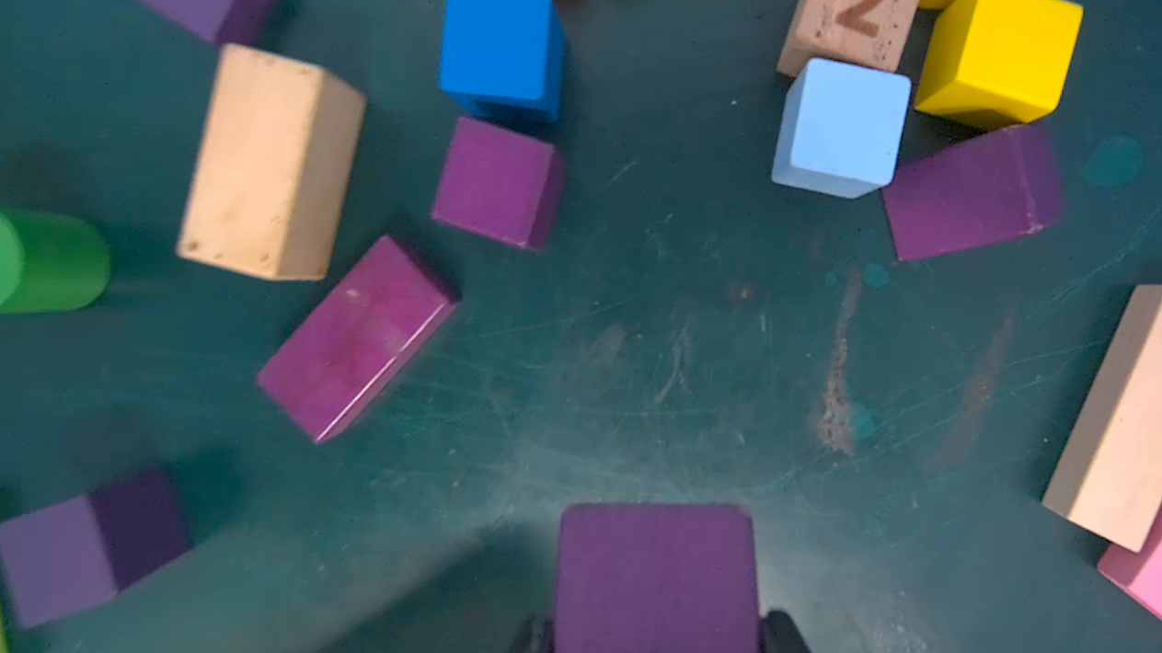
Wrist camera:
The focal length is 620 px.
Let's figure out how wide the small purple brick at x=385, y=308 is. (in mm)
Answer: 31
What would a ruler say the small purple brick at x=385, y=308 is, lengthwise (mm)?
Answer: 61
distance from the small purple brick at x=385, y=308 to the light blue cube at x=845, y=113 (mm)?
Answer: 149
The light blue cube at x=845, y=113 is how far from the camera (mm)?
Answer: 176
